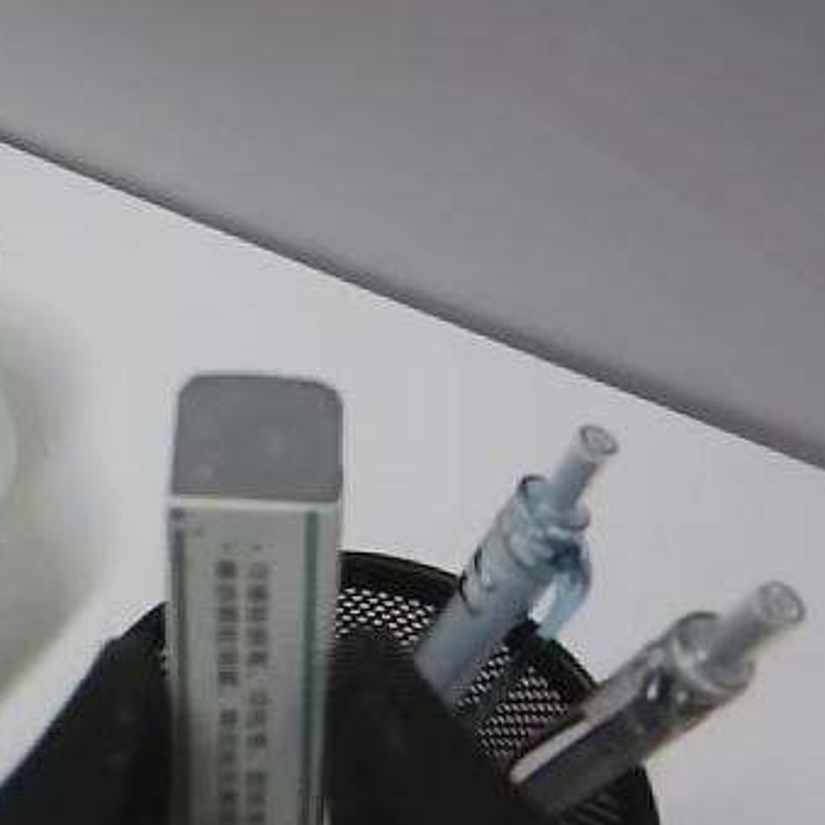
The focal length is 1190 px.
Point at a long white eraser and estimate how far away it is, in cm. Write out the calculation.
Position in the image: (251, 526)
Edges: (172, 704), (325, 705)
Span in the image = √((325 − 172)² + (705 − 704)²) = 153 px
Actual span ≈ 1.5 cm
Distance = focal length × actual span / span in the image = 1190 × 1.5 / 153 = 11.7 cm
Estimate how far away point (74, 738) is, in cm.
9.6
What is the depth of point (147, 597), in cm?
28.5
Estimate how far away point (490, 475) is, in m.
0.31
